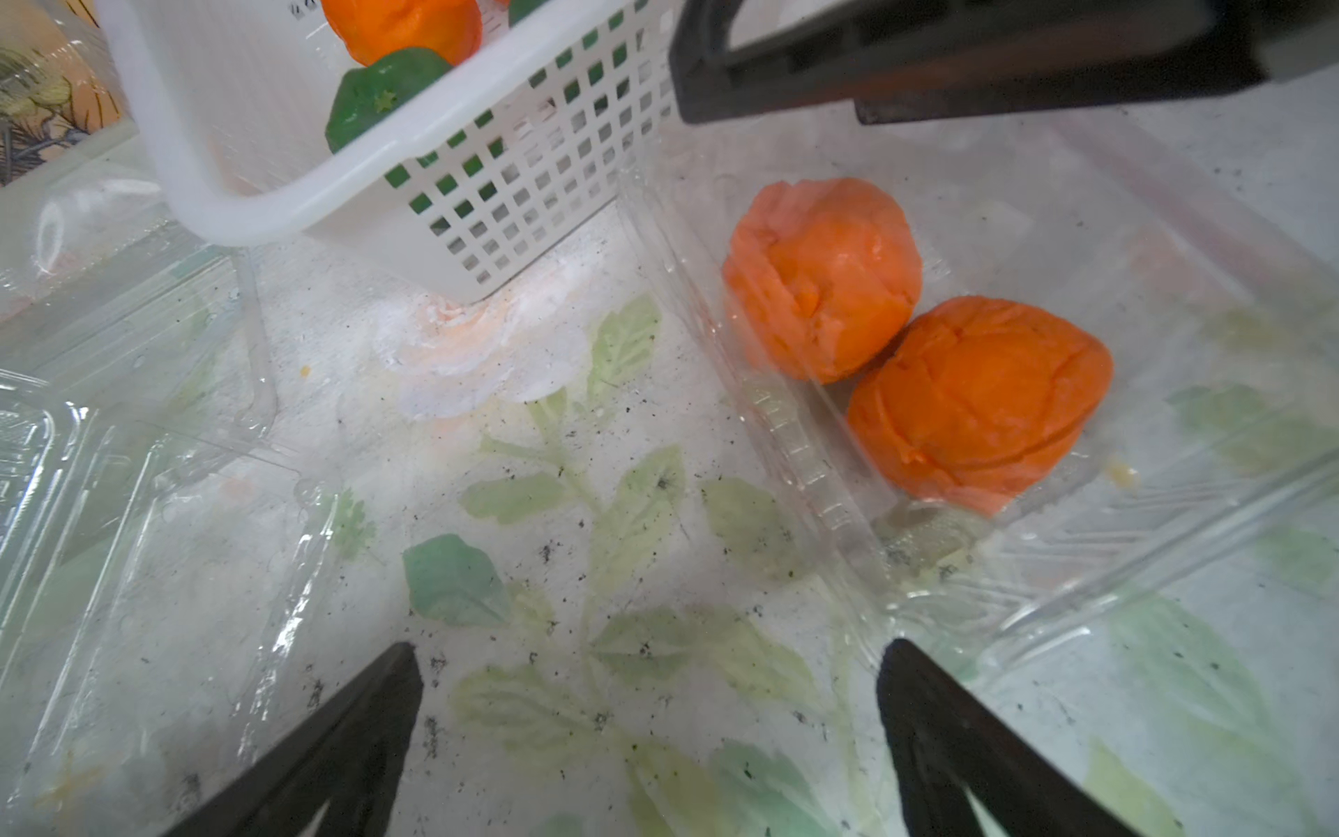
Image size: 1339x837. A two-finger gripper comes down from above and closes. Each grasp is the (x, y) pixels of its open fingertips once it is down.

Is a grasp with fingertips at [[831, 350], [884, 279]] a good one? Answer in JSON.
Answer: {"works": false, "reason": "too_narrow"}

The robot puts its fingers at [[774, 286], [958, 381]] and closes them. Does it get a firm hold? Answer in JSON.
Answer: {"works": false, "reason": "too_narrow"}

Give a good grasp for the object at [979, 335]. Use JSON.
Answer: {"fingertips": [[806, 421], [942, 257]]}

